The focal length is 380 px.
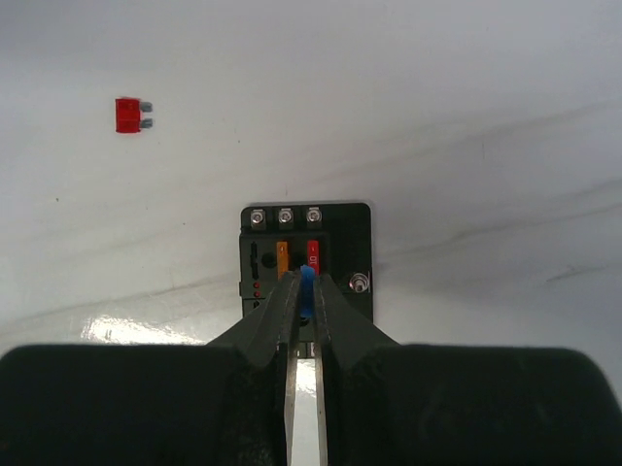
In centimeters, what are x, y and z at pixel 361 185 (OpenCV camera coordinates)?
(2.6, -2.7, 20.9)

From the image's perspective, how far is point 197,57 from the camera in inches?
8.19

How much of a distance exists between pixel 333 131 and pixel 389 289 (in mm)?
92

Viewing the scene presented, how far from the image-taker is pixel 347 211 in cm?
20.6

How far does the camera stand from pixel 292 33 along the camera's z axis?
20.5cm

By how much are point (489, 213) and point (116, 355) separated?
0.684 feet

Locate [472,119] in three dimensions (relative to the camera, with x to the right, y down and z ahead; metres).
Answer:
(0.085, -0.062, 0.204)

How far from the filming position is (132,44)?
0.686 ft

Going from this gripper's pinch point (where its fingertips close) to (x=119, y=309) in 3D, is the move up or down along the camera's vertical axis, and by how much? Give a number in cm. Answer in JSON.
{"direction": "down", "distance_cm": 2.5}

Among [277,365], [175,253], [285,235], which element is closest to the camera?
[277,365]

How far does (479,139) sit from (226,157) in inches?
5.43

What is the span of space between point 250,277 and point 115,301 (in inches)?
3.40

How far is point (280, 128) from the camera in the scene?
209mm

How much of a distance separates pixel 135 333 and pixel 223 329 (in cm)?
5.2

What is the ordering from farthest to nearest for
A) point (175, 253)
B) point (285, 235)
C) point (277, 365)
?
point (175, 253)
point (285, 235)
point (277, 365)

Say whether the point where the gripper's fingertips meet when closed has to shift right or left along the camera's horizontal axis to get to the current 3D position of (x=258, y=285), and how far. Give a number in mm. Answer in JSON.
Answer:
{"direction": "left", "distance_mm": 23}

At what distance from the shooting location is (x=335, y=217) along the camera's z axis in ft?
0.677

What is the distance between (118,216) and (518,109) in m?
0.229

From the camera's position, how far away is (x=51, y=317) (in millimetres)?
223

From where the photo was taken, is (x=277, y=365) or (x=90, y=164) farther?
(x=90, y=164)

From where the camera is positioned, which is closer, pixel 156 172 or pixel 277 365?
pixel 277 365

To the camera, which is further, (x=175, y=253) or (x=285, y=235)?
(x=175, y=253)

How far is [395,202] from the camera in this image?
209mm

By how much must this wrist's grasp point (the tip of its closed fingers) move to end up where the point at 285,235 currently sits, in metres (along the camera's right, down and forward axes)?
(-0.009, -0.018, 0.047)

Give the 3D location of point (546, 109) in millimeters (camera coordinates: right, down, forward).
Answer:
(124, -68, 202)

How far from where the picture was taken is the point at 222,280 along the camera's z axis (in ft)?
0.710

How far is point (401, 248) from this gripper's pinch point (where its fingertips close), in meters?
0.083
